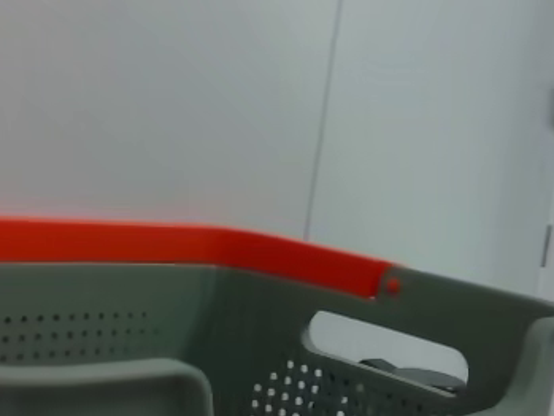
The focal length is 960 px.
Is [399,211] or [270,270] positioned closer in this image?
[270,270]

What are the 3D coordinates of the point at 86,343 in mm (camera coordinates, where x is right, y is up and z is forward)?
(-109, -78, 552)

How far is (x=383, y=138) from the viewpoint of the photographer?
29.69 inches

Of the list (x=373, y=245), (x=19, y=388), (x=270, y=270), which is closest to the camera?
(x=19, y=388)

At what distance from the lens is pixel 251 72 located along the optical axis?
632mm

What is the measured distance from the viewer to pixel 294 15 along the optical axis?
654 millimetres

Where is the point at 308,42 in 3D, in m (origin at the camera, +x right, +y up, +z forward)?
(0.022, 0.115, 0.669)

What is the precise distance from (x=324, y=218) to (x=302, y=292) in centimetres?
13.2

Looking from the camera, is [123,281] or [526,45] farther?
[526,45]

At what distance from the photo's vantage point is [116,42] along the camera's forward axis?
1.803 ft

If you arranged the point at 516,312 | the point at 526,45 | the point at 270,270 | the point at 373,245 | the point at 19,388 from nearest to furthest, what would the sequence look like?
the point at 19,388 → the point at 516,312 → the point at 270,270 → the point at 373,245 → the point at 526,45

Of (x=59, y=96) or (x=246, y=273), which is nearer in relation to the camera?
(x=59, y=96)

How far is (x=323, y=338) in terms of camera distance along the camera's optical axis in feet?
2.55

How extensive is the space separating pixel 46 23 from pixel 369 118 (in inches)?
11.61

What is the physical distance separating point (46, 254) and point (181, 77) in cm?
13.9

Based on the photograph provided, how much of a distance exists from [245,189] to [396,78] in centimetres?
17.7

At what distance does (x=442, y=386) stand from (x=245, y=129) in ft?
0.68

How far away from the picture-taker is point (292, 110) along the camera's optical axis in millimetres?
669

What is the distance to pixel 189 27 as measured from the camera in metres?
0.59

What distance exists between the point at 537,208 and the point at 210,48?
0.48 metres

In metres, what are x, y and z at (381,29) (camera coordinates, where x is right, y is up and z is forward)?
(0.078, 0.134, 0.729)

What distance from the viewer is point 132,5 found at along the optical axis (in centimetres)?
55.3

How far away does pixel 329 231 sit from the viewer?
0.72 m
